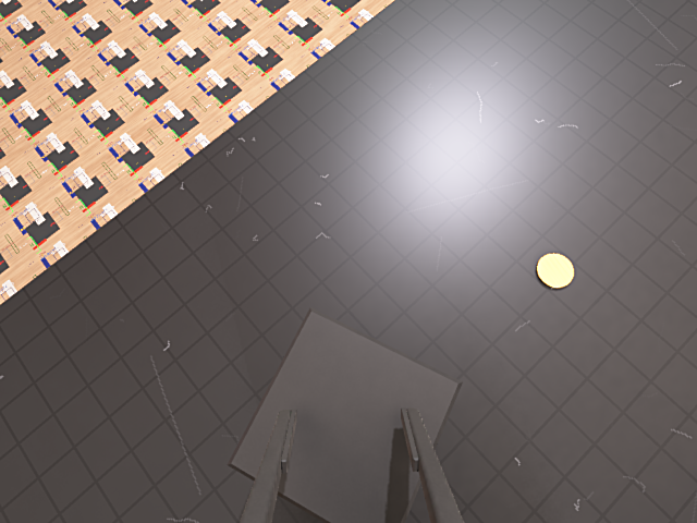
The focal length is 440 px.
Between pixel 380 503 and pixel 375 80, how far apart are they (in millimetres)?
229

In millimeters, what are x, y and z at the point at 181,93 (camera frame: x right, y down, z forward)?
(-516, -519, 1354)

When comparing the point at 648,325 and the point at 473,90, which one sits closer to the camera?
the point at 648,325

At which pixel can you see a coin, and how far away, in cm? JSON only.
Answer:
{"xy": [554, 270], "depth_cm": 22.4}

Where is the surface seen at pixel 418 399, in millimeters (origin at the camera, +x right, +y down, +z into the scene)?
(24, 48, 153)

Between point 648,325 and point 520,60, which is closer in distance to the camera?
point 648,325

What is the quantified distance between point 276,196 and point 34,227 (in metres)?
1.307

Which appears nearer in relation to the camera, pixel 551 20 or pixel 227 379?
pixel 227 379

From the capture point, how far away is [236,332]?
22.7cm

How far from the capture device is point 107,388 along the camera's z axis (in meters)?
0.222

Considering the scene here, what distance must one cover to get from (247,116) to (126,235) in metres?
0.100

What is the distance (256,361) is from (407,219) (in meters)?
0.109

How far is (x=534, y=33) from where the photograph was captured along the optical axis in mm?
273

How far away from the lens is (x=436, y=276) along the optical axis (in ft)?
0.753

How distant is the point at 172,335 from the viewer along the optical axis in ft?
0.750

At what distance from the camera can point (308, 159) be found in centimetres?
25.6

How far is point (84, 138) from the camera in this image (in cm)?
132.4

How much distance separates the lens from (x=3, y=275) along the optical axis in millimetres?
1202
